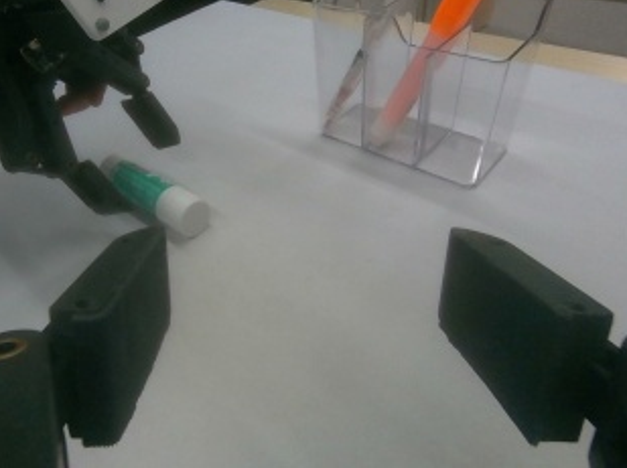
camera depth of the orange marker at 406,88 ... 27.2 cm.
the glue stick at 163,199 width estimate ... 2.4 cm.
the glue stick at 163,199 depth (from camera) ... 27.9 cm.
